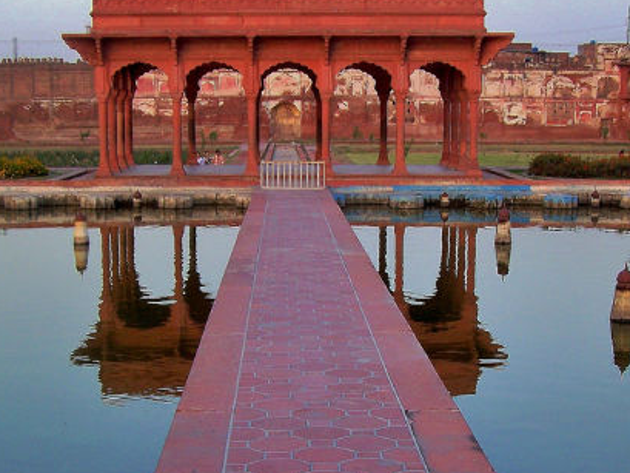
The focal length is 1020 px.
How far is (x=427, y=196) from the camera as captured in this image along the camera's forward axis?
2101 cm

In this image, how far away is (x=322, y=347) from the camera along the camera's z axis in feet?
24.1

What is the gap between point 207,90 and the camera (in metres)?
43.6

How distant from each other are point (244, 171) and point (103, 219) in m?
4.47

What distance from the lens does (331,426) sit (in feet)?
18.2

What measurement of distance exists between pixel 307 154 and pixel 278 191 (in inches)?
529

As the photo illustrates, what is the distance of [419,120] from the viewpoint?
43817mm

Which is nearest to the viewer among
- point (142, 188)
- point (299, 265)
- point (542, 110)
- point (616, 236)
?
point (299, 265)

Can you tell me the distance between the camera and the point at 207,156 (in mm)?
32434

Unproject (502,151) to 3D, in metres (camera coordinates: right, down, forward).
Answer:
(6.72, -3.01, 36.83)

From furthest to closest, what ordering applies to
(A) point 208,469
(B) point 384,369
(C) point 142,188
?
(C) point 142,188 > (B) point 384,369 > (A) point 208,469

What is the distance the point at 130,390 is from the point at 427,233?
33.0 feet

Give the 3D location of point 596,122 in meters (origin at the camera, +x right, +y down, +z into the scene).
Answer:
(12.08, -4.86, 44.23)

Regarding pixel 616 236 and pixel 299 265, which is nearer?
pixel 299 265

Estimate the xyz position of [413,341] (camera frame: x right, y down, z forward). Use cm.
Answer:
(72, 77, 748)

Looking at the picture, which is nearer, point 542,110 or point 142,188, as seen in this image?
point 142,188

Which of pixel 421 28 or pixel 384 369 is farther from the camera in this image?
pixel 421 28

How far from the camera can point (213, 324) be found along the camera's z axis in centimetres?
812

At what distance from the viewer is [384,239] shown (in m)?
16.8

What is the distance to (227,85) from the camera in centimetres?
4347

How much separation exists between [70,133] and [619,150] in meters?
22.2

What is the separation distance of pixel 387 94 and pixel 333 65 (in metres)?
4.84

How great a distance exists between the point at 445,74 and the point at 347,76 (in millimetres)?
19688
